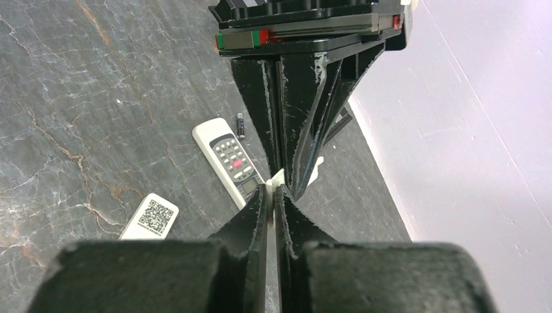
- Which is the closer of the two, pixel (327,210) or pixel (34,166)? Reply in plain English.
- Weighing pixel (327,210) against pixel (34,166) for camera distance, the nearer is pixel (34,166).
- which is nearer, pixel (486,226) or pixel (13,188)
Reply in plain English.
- Weighing pixel (486,226) against pixel (13,188) for camera distance, the nearer is pixel (13,188).
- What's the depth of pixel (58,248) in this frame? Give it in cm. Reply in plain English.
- From the lens, pixel (58,248) is about 23 centimeters away.
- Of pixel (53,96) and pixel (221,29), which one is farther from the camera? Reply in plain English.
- Comparing how far pixel (221,29) and pixel (53,96) are from the camera, the farther is pixel (53,96).
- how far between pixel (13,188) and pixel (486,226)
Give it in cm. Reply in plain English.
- From pixel (13,188) to pixel (486,226) it is 74 centimeters.
